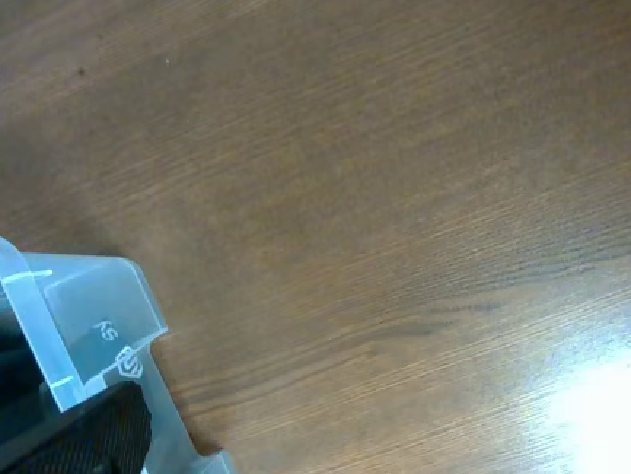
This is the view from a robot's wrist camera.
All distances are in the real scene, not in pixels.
Distance (the spot at pixel (x=273, y=203), the spot at pixel (x=538, y=309)) ... 21 cm
larger camera distance the spot at pixel (x=502, y=165) or the spot at pixel (x=69, y=35) ... the spot at pixel (x=69, y=35)
the spot at pixel (x=19, y=314) range from camera ... 24 cm
distance from camera to the spot at pixel (x=386, y=365) ... 35 cm
the spot at pixel (x=273, y=203) z distance from camera ... 37 cm
direct distance the spot at pixel (x=502, y=165)–the spot at pixel (x=386, y=365) ... 17 cm
